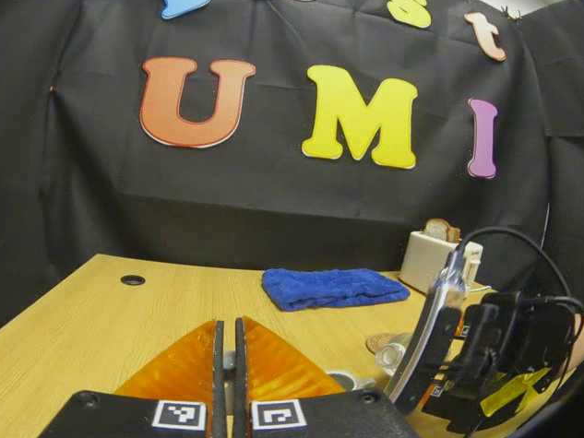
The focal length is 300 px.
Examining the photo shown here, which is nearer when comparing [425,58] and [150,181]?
[150,181]

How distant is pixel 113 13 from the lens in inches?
22.69

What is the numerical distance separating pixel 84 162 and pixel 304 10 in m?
0.850

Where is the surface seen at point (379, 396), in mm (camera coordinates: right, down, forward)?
(32, 63, 75)

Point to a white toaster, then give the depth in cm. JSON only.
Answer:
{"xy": [428, 255], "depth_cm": 69.5}

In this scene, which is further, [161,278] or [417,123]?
[417,123]

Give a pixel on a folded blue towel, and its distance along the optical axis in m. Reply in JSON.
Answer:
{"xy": [333, 287], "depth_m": 0.639}

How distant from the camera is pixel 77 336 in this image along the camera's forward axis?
0.306 meters

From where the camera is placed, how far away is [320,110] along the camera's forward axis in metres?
0.747

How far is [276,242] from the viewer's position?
2.474 ft

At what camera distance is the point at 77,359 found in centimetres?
26.0

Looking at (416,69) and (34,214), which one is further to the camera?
(416,69)

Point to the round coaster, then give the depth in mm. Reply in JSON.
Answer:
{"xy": [376, 342], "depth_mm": 444}

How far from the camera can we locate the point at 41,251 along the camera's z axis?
0.597 metres

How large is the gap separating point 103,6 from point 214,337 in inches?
42.56

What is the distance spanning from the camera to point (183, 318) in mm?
448

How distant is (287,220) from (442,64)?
0.821 metres

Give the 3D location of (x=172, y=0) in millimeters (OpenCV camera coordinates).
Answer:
(-331, -804, 641)

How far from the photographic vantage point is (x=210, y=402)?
75 millimetres

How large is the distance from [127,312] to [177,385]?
426 mm
